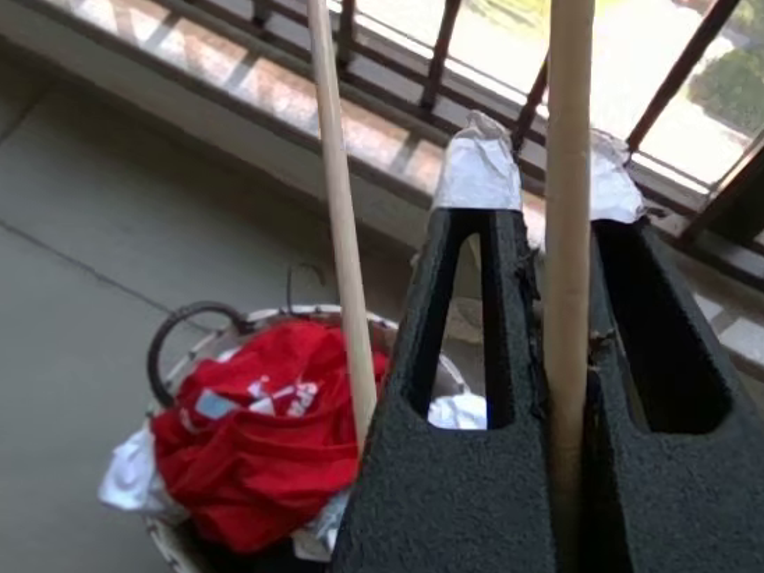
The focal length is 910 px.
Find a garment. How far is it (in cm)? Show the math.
Position in the image: (257, 444)
Opposite edges: (227, 359), (309, 519)
Apparent size = √((309 - 227)² + (519 - 359)²) = 180 px
Actual size ≈ 17.9 cm
Distance = focal length × actual size / apparent size = 910 × 17.9 / 180 = 90.5 cm
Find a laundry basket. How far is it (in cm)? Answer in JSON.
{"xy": [176, 544], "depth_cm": 92.9}
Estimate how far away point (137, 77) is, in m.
1.302
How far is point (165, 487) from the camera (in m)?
0.925
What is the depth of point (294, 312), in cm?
103.4
